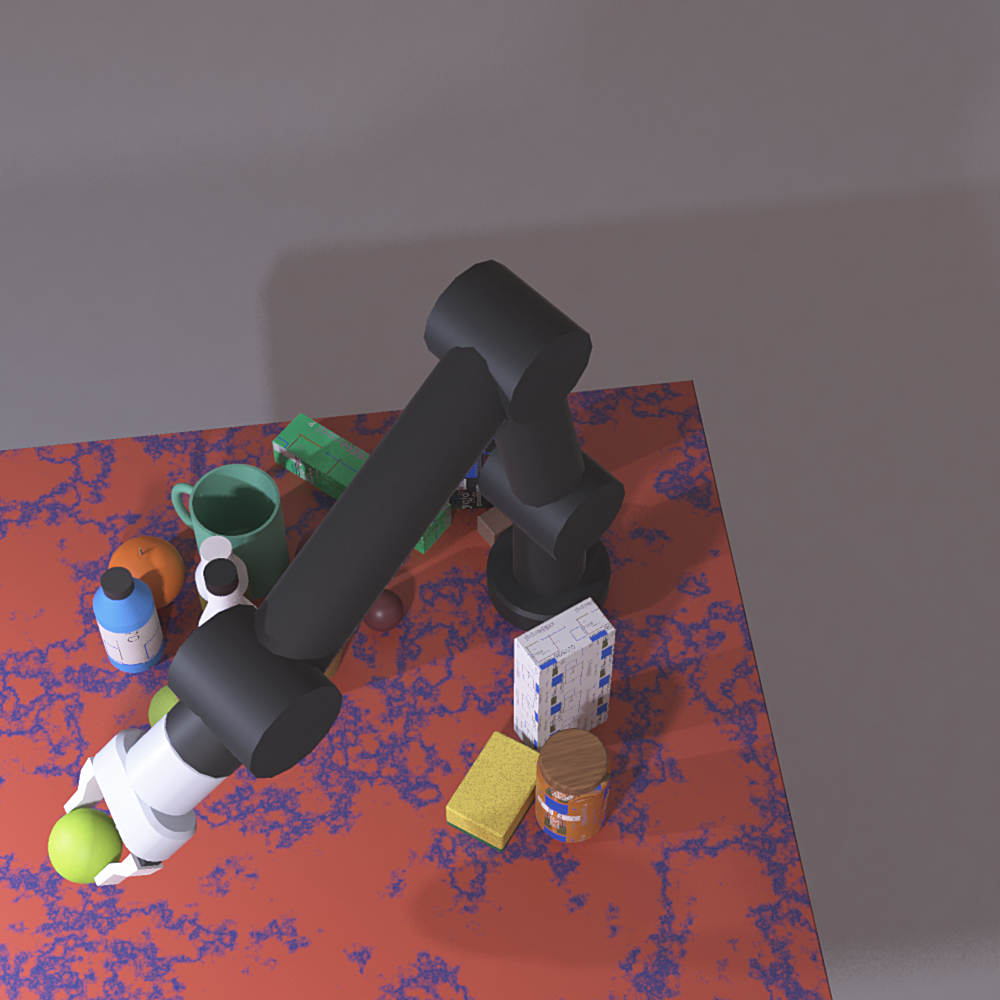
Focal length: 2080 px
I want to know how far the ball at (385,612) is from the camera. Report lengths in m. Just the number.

2.04

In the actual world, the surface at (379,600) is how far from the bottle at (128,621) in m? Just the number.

0.24

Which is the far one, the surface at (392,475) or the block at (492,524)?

block at (492,524)

